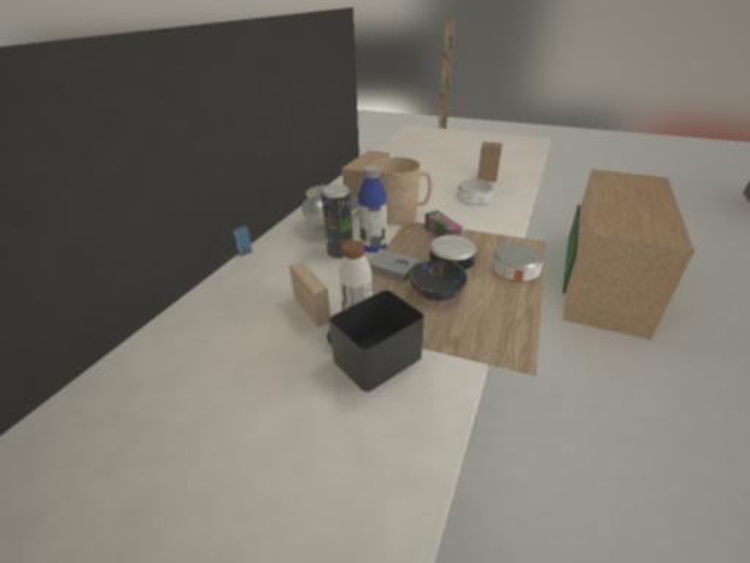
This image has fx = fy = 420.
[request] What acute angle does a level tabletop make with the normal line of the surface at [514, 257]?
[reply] around 88°
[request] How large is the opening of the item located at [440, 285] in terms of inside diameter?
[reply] around 93 mm
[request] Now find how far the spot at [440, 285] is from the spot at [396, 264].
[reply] around 93 mm
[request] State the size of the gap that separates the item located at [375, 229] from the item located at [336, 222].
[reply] around 17 mm
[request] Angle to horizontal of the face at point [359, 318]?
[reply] around 90°
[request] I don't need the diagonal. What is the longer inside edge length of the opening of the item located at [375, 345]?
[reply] around 101 mm
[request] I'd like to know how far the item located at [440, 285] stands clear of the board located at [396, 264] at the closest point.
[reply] around 13 mm
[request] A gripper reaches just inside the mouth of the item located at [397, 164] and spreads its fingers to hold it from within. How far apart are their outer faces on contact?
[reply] around 96 mm
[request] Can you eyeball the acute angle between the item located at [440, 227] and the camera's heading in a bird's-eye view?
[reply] around 27°
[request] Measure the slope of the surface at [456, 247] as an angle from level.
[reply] around 0°
